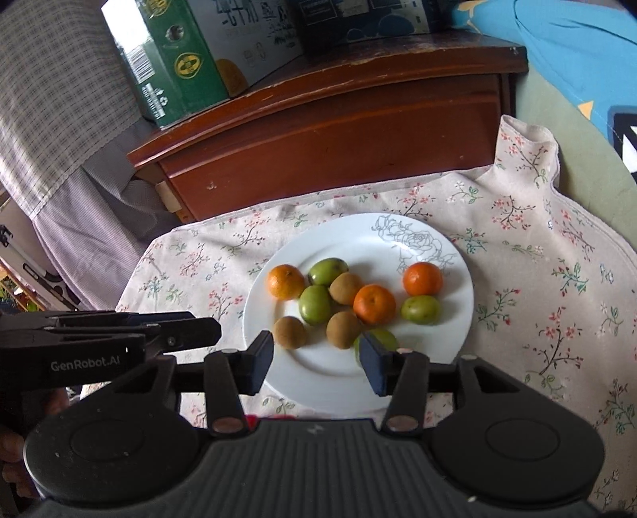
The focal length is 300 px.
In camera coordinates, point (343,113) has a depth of 28.1 centimeters.
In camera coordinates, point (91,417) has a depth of 4.7 centimeters.
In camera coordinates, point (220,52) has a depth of 23.7 centimeters.
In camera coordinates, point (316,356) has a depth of 23.4 centimeters.
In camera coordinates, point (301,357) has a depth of 23.7 centimeters.
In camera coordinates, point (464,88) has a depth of 23.7 centimeters.
